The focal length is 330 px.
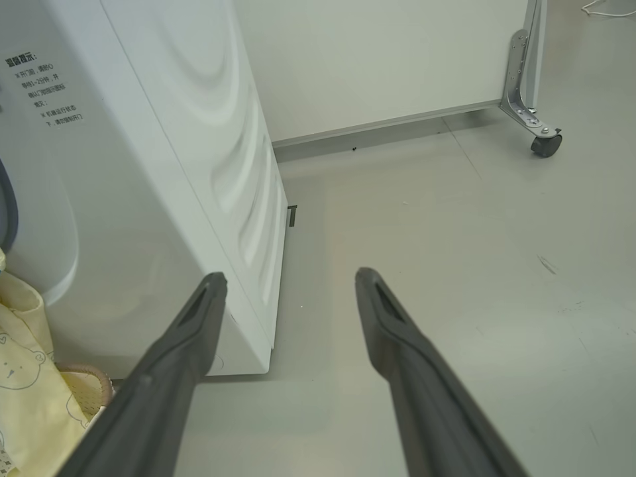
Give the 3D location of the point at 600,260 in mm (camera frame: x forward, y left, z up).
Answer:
(571, -473, -36)

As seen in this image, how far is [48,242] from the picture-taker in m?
0.315

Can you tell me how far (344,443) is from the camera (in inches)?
16.53

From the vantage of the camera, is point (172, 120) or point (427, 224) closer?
point (172, 120)

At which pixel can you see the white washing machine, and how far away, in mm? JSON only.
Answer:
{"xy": [147, 165], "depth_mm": 242}

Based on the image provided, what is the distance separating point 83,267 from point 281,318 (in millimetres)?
333

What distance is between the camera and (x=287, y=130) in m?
0.867

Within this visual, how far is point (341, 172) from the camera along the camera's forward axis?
34.79 inches

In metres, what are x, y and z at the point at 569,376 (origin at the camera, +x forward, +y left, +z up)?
(0.448, -0.332, -0.183)

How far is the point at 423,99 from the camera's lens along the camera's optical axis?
2.818 feet

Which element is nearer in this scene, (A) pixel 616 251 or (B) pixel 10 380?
(B) pixel 10 380

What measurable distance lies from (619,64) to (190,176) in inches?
55.05

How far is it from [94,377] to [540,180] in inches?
35.32

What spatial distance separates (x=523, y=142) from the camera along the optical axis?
84.8 cm

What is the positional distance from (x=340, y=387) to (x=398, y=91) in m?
0.712

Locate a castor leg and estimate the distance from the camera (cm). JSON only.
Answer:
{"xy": [538, 126], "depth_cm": 78.6}

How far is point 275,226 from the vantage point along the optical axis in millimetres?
638

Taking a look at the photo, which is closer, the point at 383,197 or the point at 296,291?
the point at 296,291

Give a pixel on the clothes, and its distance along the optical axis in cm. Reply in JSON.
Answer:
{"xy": [8, 358], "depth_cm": 34.3}

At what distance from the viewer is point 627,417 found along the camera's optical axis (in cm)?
40.2
